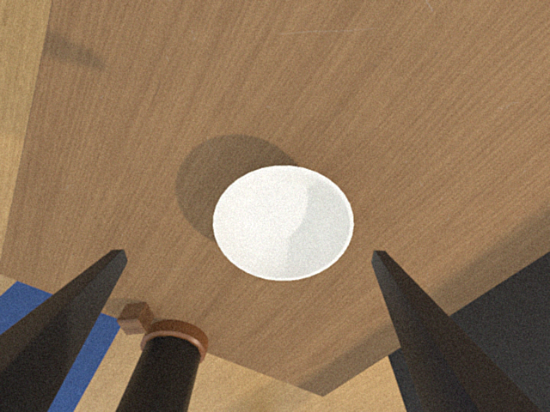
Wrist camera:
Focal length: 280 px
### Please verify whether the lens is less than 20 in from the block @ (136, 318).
Yes

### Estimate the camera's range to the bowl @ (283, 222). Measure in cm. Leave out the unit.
28.8

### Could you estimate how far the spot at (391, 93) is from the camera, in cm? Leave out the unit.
22.6

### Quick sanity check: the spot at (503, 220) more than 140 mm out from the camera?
Yes

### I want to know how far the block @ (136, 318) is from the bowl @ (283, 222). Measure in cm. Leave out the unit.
21.9

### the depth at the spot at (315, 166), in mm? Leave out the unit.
260

